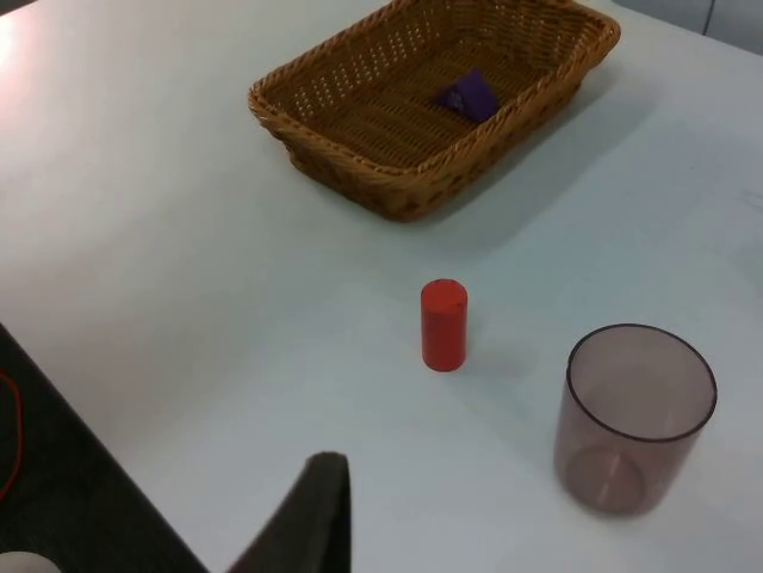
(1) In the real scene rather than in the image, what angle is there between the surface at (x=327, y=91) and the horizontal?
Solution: ~75 degrees
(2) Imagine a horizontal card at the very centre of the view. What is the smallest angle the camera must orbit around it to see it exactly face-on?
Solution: ~43 degrees
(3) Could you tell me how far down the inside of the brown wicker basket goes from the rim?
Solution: ~0.057 m
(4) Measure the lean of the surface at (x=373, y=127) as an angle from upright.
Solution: ~90 degrees
